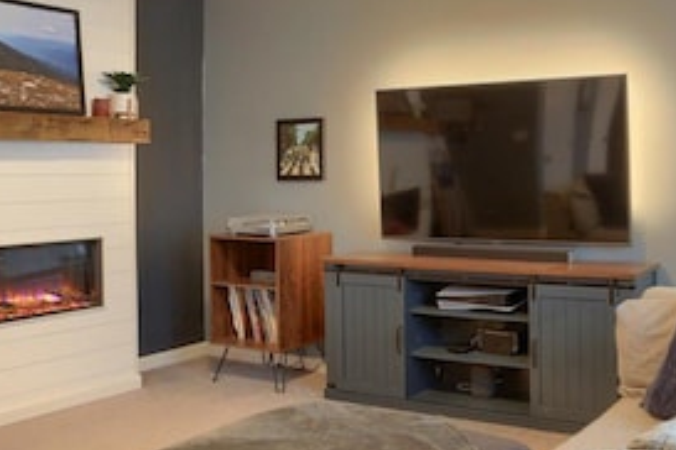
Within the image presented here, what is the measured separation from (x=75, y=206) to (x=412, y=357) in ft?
6.68

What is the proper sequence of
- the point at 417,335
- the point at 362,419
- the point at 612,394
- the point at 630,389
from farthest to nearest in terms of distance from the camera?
the point at 417,335, the point at 612,394, the point at 630,389, the point at 362,419

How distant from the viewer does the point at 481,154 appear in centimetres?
440

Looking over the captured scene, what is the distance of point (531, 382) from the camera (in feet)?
13.0

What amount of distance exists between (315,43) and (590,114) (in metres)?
1.97

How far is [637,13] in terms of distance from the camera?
392cm

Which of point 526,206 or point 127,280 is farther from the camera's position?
point 127,280

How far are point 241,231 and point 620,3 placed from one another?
102 inches

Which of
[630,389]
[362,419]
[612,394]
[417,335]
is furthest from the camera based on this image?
[417,335]

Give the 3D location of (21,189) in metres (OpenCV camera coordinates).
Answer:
(-1.60, -0.21, 4.58)

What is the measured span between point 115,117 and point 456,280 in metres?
2.15

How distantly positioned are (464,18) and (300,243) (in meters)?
1.65

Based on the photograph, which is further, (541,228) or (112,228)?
(112,228)

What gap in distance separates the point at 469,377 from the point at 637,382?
1735 mm

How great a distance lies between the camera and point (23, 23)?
4479mm

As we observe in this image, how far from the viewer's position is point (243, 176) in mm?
5668

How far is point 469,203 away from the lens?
4.47 m

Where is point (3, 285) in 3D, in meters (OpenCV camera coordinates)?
(-1.68, 0.28, 4.64)

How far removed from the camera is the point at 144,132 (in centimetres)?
497

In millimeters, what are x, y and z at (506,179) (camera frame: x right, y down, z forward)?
(915, -245, 4311)

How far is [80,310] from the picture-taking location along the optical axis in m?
4.85

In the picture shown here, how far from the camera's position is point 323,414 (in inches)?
92.4

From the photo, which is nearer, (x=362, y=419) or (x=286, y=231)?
(x=362, y=419)
